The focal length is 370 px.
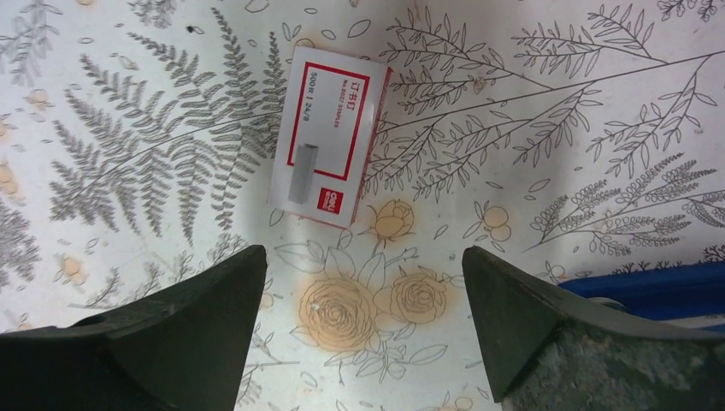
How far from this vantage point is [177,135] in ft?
0.576

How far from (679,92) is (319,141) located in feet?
0.458

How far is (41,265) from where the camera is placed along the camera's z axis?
20.8 centimetres

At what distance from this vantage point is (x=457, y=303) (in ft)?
0.567

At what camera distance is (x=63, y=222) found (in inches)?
7.81

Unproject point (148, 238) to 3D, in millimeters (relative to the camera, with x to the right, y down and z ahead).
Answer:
(-114, 15, 192)

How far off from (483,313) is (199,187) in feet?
0.462

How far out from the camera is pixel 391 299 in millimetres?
178

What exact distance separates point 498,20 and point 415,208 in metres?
0.082

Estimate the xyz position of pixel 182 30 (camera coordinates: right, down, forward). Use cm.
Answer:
(-8.2, -8.0, 16.3)

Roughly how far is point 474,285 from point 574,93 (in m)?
0.085

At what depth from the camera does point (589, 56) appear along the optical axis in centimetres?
14.0

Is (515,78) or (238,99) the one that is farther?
(238,99)

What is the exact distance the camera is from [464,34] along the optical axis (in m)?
0.146

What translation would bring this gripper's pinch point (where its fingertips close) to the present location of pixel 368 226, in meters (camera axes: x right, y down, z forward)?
(0.002, -0.011, 0.022)

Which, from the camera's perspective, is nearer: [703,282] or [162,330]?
[162,330]

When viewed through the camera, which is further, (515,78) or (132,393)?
(515,78)

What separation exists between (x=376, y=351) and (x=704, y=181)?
158 millimetres

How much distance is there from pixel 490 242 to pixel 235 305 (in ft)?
0.355

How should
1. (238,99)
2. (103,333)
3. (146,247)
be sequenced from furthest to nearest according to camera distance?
(146,247)
(238,99)
(103,333)

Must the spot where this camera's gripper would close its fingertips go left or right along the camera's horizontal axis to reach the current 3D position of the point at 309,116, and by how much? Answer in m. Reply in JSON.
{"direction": "left", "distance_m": 0.023}

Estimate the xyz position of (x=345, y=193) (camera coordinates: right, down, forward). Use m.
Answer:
(-0.009, -0.007, 0.158)

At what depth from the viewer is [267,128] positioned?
6.61 inches

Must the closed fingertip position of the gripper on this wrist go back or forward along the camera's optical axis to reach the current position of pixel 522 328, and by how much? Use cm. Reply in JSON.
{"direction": "back", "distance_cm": 5.5}

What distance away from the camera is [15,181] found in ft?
0.647

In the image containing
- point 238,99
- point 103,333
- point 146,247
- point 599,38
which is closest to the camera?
point 103,333

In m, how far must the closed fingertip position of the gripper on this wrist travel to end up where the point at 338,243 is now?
0.029
